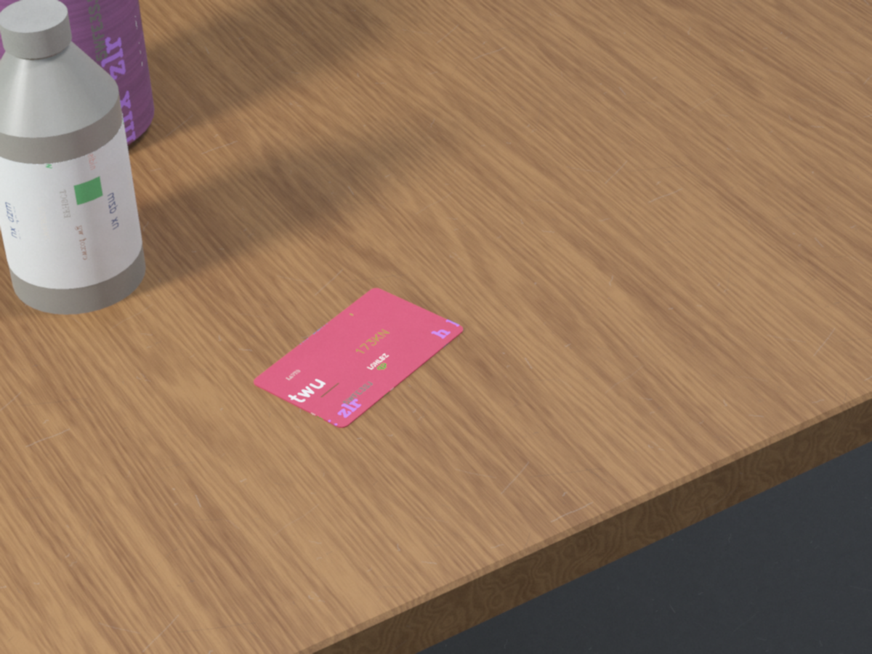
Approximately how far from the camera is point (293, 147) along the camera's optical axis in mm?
1108

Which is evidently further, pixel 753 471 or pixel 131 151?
pixel 131 151

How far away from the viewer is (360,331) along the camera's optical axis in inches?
38.75

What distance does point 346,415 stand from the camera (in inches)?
36.96

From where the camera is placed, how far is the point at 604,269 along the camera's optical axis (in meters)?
1.015

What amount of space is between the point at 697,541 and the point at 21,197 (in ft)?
4.238

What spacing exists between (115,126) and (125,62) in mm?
122

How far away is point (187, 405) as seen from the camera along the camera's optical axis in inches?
37.38

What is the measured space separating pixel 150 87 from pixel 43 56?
0.183 m

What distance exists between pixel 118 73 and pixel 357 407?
246mm

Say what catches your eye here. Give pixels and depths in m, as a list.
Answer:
- card (358, 357): 0.970 m

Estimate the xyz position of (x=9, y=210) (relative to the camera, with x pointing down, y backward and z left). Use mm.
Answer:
(-53, -978, 193)

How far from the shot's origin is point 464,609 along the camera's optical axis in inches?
34.15

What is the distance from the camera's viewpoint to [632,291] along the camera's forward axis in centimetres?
100.1

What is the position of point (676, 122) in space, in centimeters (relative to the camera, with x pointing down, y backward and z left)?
(-10.5, -111.1, -12.3)

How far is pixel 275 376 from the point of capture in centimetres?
96.2

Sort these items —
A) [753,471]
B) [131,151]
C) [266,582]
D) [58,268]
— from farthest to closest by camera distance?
[131,151] > [58,268] > [753,471] > [266,582]

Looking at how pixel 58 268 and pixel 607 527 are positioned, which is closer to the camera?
pixel 607 527
